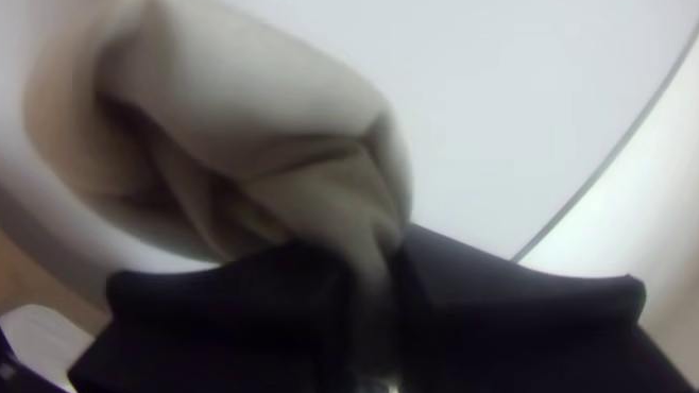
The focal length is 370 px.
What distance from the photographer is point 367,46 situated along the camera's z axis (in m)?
0.372

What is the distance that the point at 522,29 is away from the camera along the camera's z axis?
1.223ft

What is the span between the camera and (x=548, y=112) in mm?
438

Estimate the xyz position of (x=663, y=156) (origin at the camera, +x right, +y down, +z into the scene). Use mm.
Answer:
(615, -46, 521)

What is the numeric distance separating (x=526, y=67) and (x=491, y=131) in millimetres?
96

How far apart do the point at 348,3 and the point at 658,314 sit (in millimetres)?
1377

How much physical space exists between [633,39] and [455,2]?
316 millimetres

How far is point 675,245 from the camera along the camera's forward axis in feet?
2.281

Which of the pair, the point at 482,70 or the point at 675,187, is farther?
the point at 675,187

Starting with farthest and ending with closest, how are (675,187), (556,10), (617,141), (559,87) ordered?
(675,187), (617,141), (559,87), (556,10)

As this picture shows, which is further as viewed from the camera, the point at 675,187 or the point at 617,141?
the point at 675,187

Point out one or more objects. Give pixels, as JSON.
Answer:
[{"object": "pale cloth", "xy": [261, 112]}]

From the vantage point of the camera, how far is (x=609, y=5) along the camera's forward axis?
35.9 centimetres

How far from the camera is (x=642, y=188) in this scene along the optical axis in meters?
0.552

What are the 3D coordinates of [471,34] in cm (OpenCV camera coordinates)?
(14.0, -18.4, 37.3)

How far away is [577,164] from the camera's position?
1.618ft

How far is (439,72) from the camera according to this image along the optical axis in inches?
15.58

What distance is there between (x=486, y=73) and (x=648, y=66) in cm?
32.3
